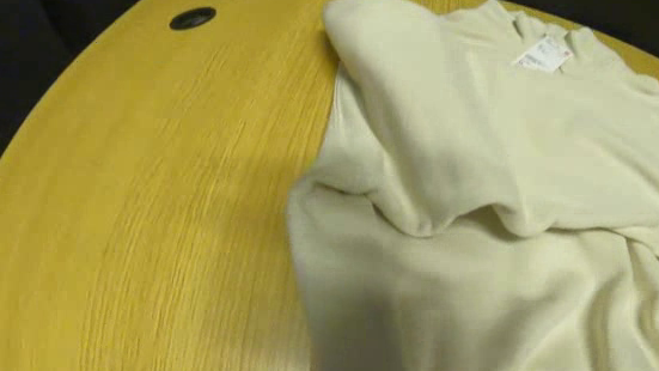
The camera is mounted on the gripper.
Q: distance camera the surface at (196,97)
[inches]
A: 9.8 in
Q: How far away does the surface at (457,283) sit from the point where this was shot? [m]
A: 0.160 m
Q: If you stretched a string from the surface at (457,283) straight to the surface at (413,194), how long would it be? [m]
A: 0.051 m
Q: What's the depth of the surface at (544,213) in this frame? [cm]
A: 17.0 cm
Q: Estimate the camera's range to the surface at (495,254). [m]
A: 0.168 m
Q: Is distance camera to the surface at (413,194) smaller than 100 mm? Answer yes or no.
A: no
